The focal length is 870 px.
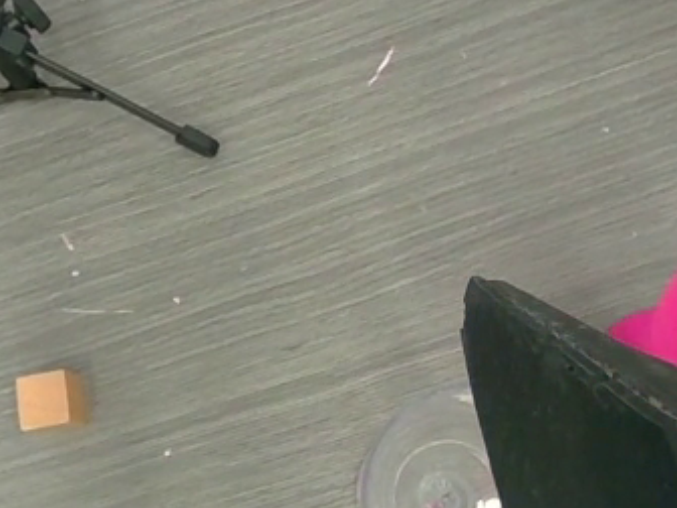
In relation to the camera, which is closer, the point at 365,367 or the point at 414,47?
the point at 365,367

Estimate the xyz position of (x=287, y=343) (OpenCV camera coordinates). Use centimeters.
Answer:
(-2.6, 4.2, 42.1)

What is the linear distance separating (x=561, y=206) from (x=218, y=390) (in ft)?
0.607

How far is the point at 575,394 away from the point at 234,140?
357 millimetres

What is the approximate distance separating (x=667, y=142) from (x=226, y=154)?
215 millimetres

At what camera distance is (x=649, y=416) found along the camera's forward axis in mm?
92

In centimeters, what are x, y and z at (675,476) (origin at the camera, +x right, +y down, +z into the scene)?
(3.1, 2.1, 8.8)

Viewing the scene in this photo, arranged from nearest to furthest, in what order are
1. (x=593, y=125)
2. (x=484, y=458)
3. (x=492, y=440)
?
(x=492, y=440)
(x=484, y=458)
(x=593, y=125)

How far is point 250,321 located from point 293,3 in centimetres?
17.6

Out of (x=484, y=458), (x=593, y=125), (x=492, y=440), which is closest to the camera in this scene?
(x=492, y=440)

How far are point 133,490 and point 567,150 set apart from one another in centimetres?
26.4

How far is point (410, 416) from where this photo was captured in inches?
16.10

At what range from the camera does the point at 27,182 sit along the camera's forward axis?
44.8 cm

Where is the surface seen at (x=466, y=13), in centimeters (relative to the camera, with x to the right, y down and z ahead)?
(6.6, -12.6, 46.0)

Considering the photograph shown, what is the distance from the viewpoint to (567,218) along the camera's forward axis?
430mm

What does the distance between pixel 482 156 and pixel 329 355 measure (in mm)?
124

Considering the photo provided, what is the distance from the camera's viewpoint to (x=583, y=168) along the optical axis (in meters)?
0.435

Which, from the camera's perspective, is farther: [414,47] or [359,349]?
[414,47]

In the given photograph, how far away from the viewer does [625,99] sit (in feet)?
1.454

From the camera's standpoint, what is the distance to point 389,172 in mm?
440

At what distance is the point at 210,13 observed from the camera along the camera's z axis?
0.469m

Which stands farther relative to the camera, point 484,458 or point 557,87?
point 557,87

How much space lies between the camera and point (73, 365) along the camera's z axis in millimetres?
423
